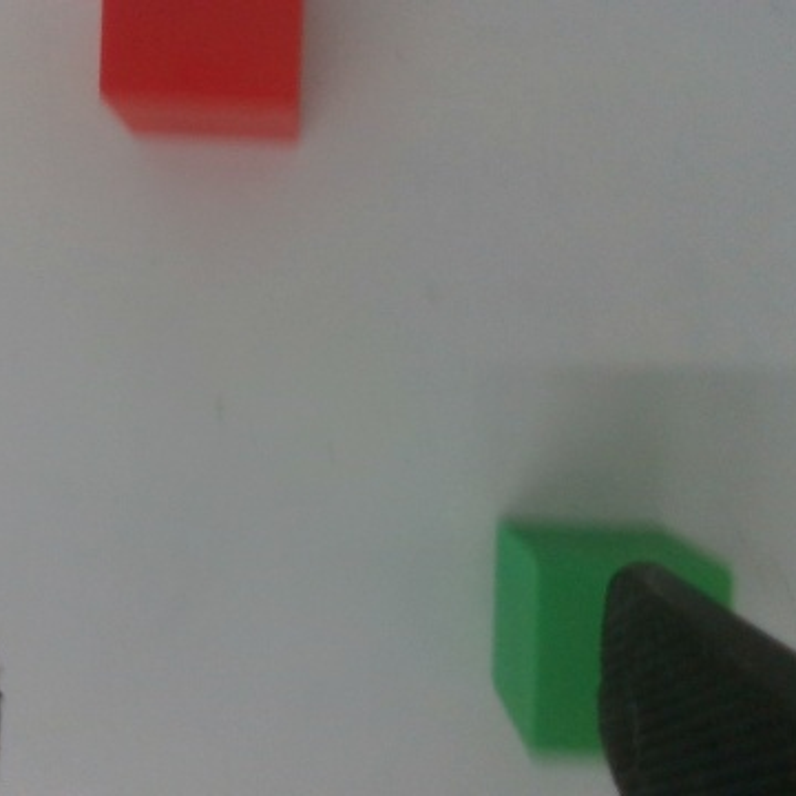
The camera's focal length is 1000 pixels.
**Question:** Which side edge of the image, right or left, would the green cube seen at (x=562, y=560) reach first if pushed sideways along the shortest route out?
**Answer:** Right

**Question:** Would turning the camera right swing it away from or toward the red cube seen at (x=197, y=54)?
**Answer:** Away from

**Question:** If the camera photo were rotated 360 degrees, which side of the green cube seen at (x=562, y=560) would the red cube seen at (x=197, y=54) appear on: left or right?
**Answer:** Left

